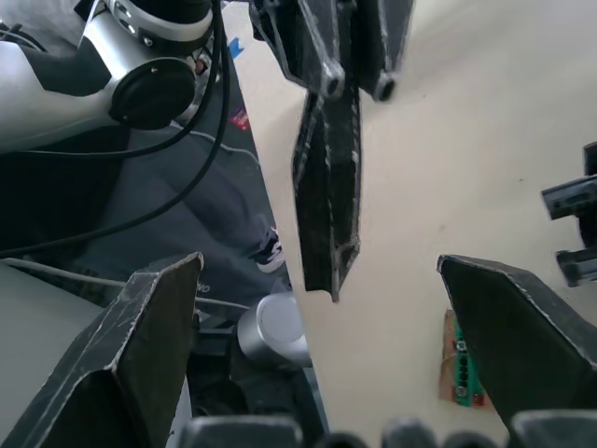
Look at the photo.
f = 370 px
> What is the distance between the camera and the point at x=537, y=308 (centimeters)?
6.7 cm
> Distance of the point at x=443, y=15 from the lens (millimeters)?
302 mm
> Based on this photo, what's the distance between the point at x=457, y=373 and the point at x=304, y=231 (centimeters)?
13.4 cm
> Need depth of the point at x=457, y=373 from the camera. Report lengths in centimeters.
18.1 cm
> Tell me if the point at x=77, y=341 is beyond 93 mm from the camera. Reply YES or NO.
NO
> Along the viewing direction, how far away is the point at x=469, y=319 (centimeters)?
9.0 cm
